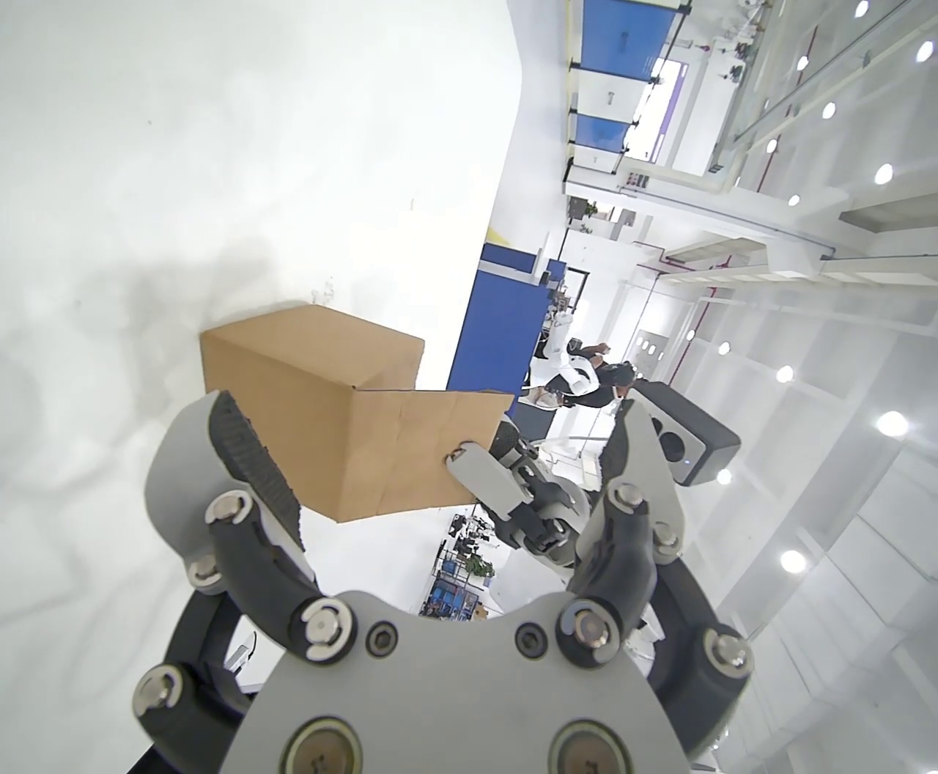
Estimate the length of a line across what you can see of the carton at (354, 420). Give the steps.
Physical size ≈ 12.6 cm
Endpoints: (202, 362), (445, 455)
Apparent size = √((445 - 202)² + (455 - 362)²) = 260 px
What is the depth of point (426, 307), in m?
0.433
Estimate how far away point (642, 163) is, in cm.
496.9
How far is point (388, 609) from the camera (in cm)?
6.2
